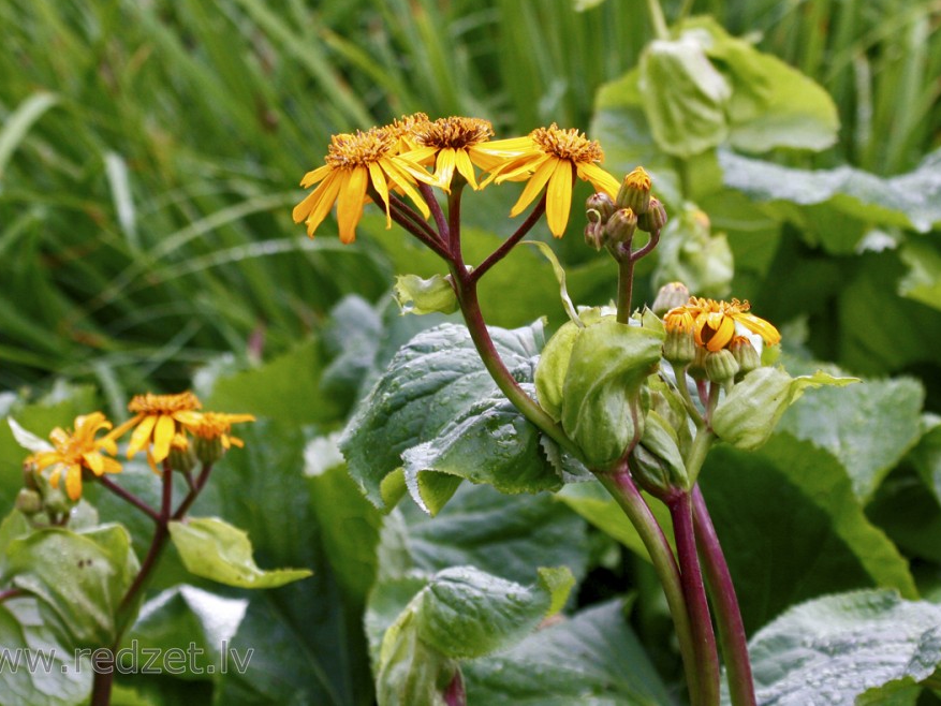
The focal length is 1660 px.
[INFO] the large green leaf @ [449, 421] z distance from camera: 591 mm.
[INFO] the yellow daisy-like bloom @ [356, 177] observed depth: 543 mm.
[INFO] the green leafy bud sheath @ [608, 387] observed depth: 539 mm.
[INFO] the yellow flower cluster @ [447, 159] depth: 558 mm.
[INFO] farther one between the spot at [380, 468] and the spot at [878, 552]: The spot at [878, 552].
